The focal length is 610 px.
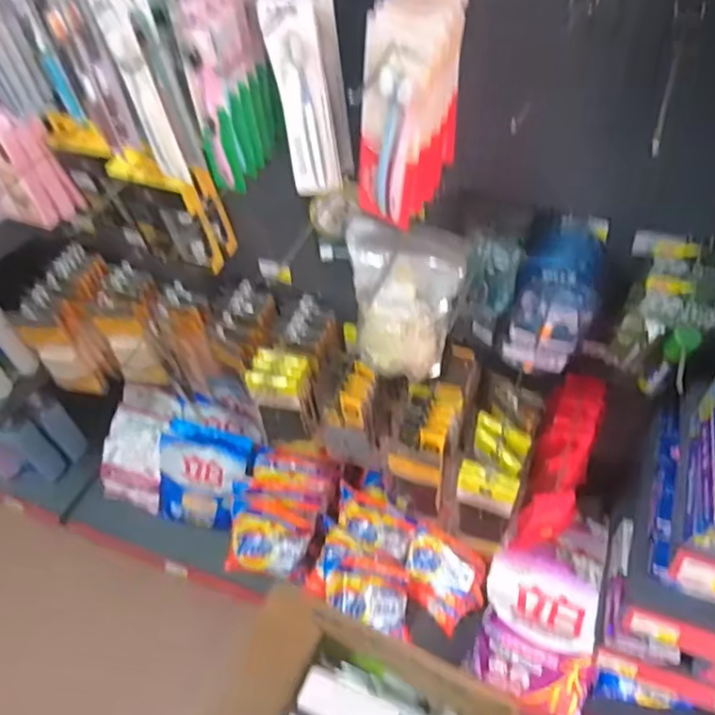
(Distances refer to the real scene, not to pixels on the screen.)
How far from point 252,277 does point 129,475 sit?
2.032 feet

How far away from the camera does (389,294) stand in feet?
2.655

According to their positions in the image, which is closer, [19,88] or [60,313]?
[19,88]

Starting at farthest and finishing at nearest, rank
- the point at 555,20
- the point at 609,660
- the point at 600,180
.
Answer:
the point at 609,660 > the point at 600,180 > the point at 555,20

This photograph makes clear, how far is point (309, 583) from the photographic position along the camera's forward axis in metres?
1.266

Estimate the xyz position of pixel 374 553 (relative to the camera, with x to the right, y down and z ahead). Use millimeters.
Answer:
(36, 406, 1241)

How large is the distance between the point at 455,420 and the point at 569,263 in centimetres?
33.7

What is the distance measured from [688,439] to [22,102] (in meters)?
1.044

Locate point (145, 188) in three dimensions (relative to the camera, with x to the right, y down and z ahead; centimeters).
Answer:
(-31.3, -24.9, 93.6)

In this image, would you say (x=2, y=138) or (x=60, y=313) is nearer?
(x=2, y=138)

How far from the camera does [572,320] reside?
73.1 centimetres

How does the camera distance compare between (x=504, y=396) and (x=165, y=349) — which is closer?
(x=504, y=396)

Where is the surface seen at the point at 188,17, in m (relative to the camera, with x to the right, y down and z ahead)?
(-0.169, -0.343, 0.641)

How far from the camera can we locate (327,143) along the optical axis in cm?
75.0

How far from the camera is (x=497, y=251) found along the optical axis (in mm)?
758

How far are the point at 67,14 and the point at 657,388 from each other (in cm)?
84.6

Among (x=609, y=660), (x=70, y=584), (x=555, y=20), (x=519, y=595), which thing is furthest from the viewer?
(x=70, y=584)

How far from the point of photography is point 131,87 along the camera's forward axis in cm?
75.0

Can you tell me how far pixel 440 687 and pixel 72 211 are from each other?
3.208 feet

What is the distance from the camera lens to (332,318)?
3.583 feet

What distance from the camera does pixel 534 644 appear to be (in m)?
1.096

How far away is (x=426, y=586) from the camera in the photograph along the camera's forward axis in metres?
1.229

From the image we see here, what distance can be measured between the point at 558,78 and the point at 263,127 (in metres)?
0.363
